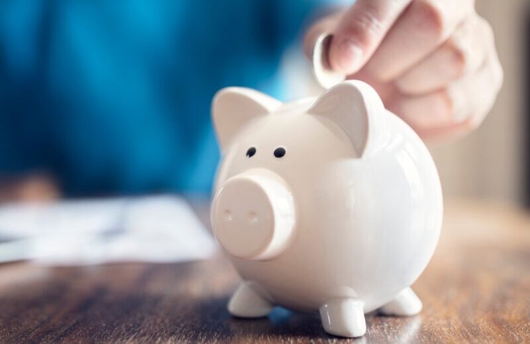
**Depth estimate for the piggy bank ear near x=354, y=113, please. Report lengths in millimetres.**
355

**Depth estimate for the piggy bank snout near x=254, y=215, please. Report lengths in millimetres.**
344

**Depth estimate for the piggy bank near x=322, y=204, please. Report lengths in millimetres.**
348

**Depth estimate for the piggy bank leg near x=344, y=317, please. Report lengths in millimetres.**
354

**Depth estimate for the surface at x=222, y=118, please. Report lengths in millimetres.**
422

**Depth estimate for the surface at x=438, y=51, please. Report lengths in millimetres.**
464

